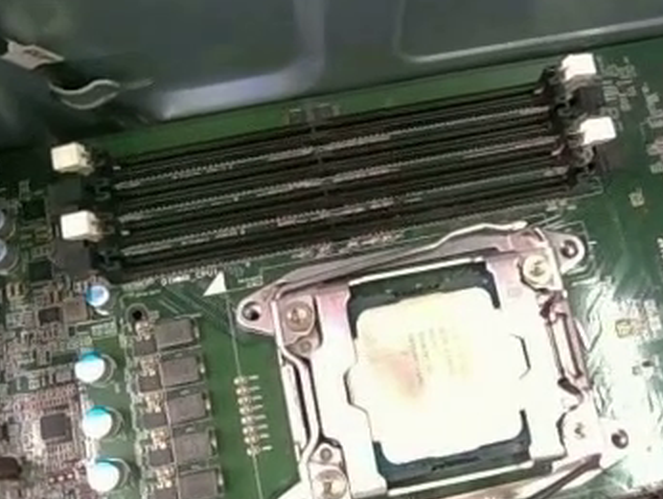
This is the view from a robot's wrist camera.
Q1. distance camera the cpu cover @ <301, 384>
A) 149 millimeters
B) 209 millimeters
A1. B) 209 millimeters

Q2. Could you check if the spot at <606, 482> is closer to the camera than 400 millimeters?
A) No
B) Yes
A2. B) Yes

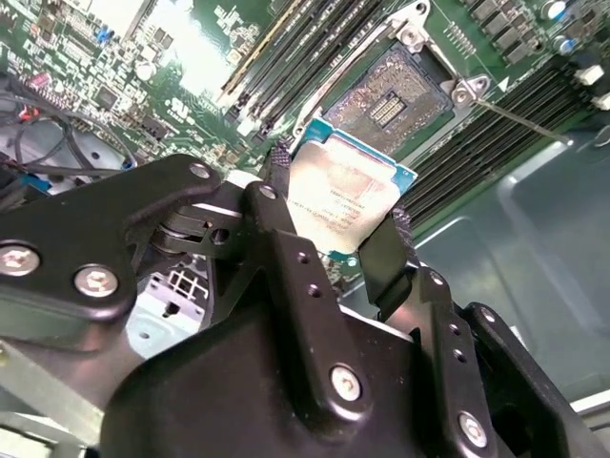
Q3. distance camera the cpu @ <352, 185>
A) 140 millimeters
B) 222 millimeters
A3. A) 140 millimeters

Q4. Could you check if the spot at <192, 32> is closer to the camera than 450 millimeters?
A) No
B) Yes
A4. B) Yes

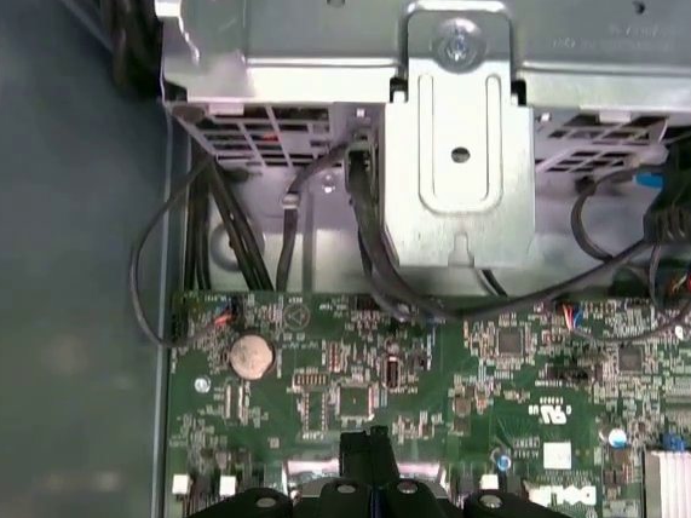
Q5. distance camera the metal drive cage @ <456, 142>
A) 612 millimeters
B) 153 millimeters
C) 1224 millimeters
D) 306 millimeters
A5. B) 153 millimeters

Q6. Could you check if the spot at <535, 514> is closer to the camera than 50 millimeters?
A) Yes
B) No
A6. B) No

